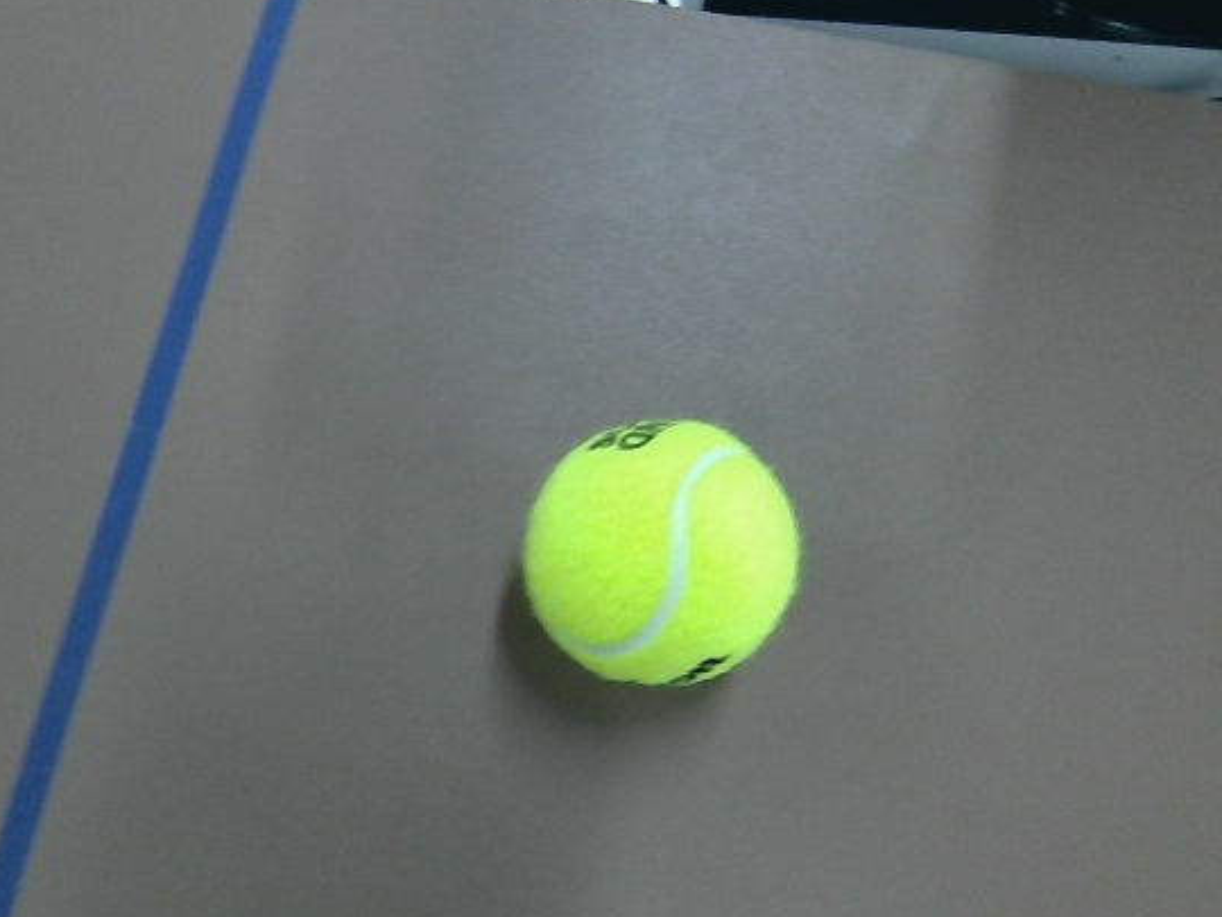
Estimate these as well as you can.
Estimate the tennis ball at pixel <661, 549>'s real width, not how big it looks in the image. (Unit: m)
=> It measures about 0.064 m.
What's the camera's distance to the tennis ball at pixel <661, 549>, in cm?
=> Its depth is about 22.9 cm.
